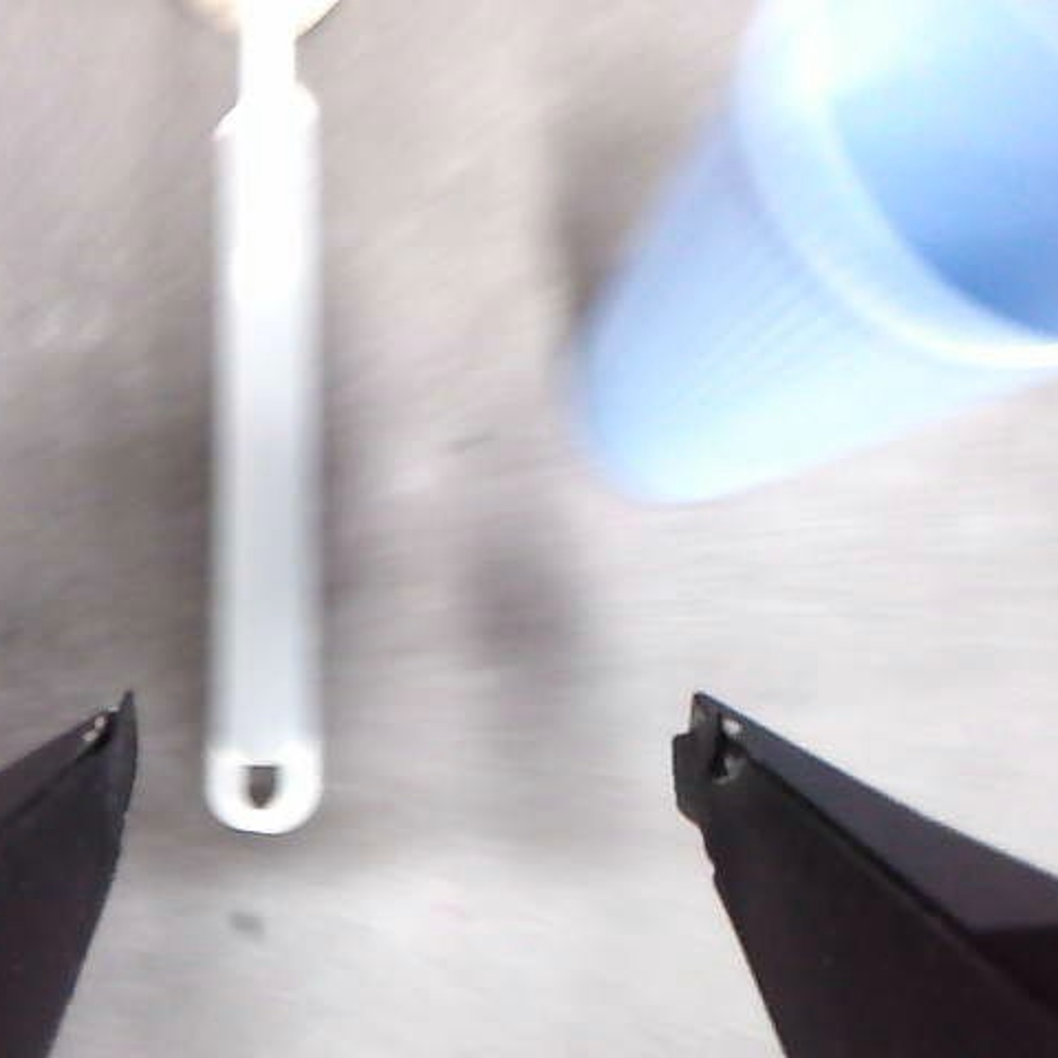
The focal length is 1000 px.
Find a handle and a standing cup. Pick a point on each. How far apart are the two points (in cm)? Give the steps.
Handle: at (263, 441), depth ≈ 22.9 cm
Standing cup: at (838, 265), depth ≈ 15.4 cm
Difference across the image ≈ 10.2 cm
Depth difference = 22.9 - 15.4 = 7.5 cm
Total distance = √(difference across the image² + depth difference²) = √(10.2² + 7.5²) = 12.7 cm
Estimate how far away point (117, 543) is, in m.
0.218
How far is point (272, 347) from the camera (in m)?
0.226
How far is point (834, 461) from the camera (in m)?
0.269
